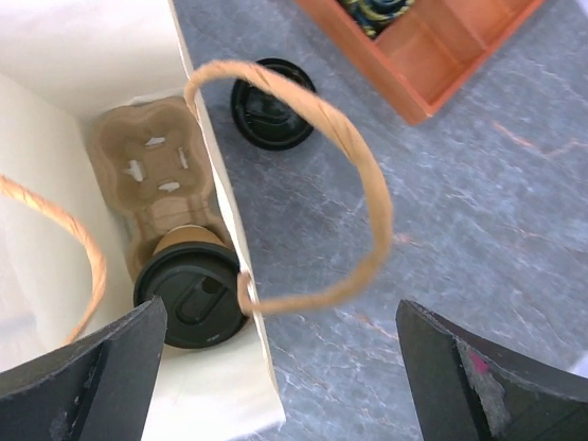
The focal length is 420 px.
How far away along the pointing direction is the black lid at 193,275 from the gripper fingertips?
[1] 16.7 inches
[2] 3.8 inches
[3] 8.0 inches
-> [2] 3.8 inches
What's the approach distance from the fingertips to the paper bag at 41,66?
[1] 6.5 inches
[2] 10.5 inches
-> [1] 6.5 inches
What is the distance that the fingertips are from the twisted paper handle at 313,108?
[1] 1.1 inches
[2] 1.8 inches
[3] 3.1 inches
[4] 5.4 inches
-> [3] 3.1 inches
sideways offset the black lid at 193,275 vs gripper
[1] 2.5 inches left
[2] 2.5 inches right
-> [1] 2.5 inches left
